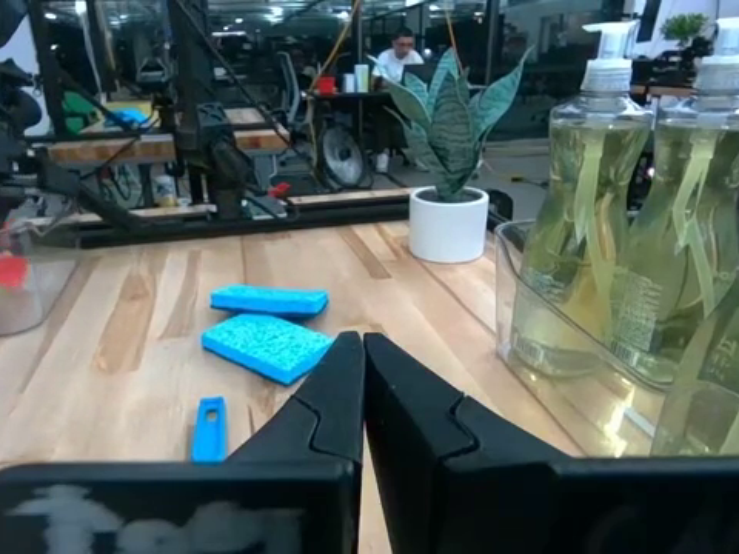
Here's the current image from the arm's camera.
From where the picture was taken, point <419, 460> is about 7.0 cm away.
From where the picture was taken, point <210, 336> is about 42.7 cm away.
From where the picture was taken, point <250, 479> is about 3.4 cm away.
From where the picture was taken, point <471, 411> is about 7.2 cm away.
